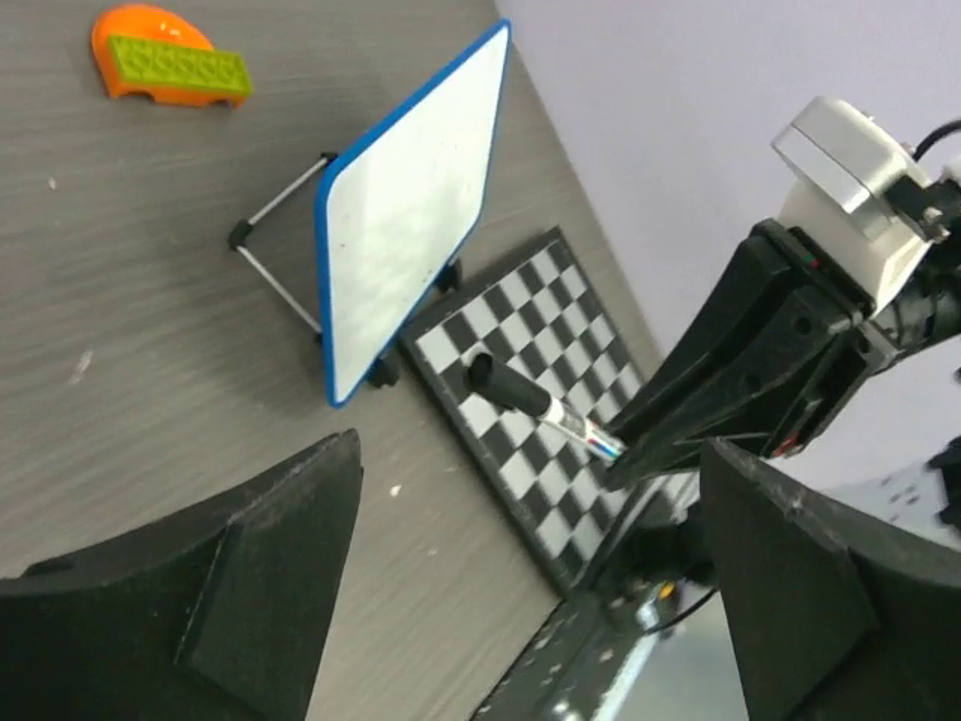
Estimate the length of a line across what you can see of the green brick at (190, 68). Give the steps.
Real size: about 9.6 cm
Edges: (113, 57), (248, 77)
Size in pixels = sqrt((248 - 113)^2 + (77 - 57)^2) = 136 px
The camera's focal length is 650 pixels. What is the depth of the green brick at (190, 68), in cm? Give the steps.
Distance from the camera = focal length * real size / size in pixels = 650 * 9.6 / 136 = 45.9 cm
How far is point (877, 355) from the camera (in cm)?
24.7
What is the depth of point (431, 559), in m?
0.55
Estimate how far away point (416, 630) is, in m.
0.52
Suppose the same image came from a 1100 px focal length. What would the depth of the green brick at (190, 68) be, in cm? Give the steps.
Distance from the camera = focal length * real size / size in pixels = 1100 * 9.6 / 136 = 77.6 cm
